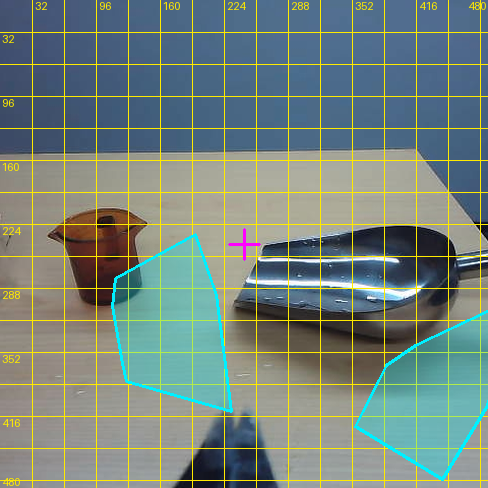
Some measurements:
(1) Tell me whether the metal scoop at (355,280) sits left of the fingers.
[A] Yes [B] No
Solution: B
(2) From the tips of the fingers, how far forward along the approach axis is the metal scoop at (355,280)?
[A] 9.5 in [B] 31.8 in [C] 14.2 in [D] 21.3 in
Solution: A
